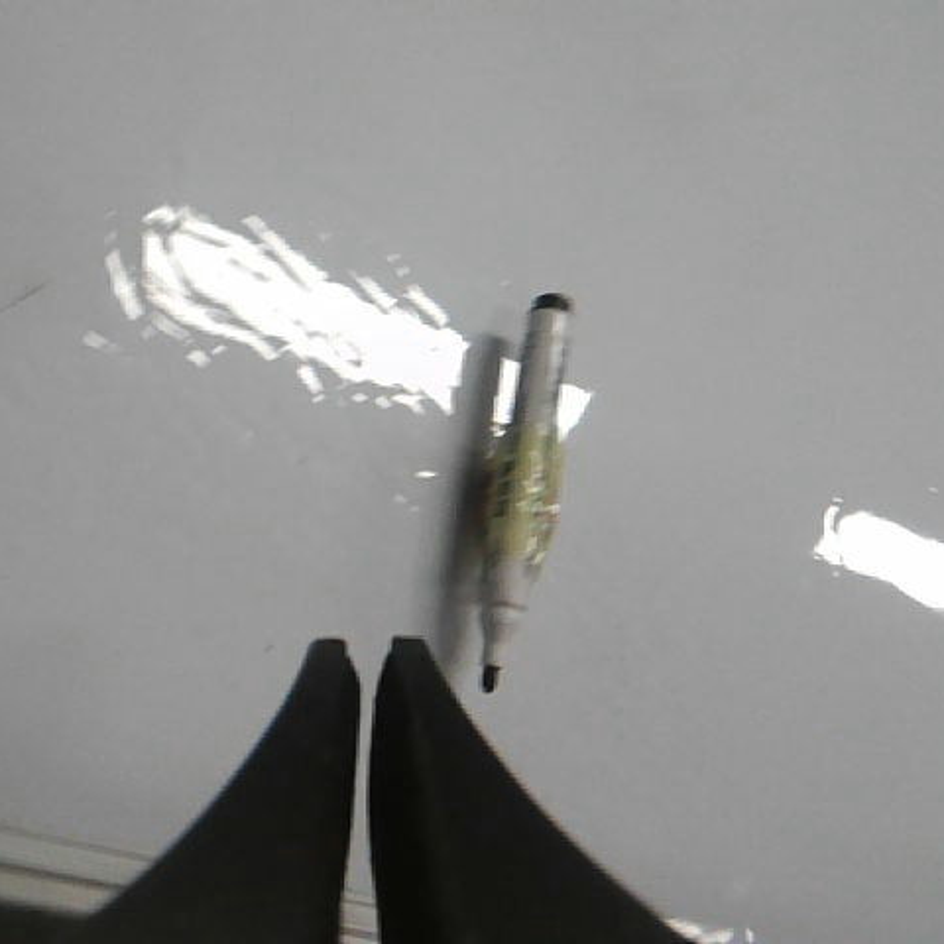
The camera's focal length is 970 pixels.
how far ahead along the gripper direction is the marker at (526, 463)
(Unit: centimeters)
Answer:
18.9 cm
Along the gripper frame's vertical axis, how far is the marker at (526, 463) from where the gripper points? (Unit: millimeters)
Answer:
Down 46 mm
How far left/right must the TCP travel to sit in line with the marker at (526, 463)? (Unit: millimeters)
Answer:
Right 52 mm
